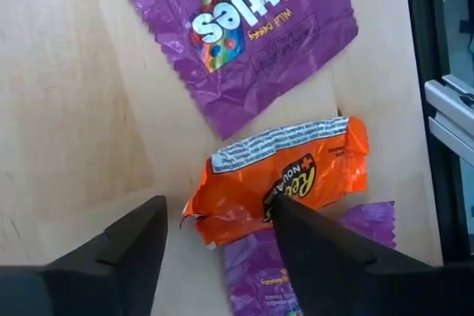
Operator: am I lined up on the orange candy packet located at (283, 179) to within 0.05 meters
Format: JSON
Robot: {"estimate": true}
